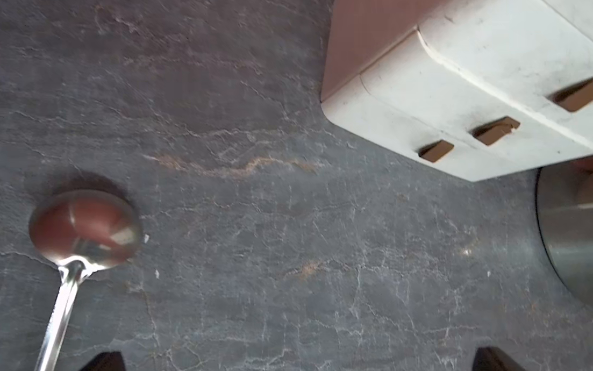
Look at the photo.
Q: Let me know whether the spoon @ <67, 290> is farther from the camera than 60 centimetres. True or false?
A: False
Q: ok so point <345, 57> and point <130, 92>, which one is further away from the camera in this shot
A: Point <345, 57>
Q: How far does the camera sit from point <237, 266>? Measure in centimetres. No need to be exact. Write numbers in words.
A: Thirty-four centimetres
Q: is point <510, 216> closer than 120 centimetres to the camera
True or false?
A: True
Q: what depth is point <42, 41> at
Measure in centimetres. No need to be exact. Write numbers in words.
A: Twenty-nine centimetres
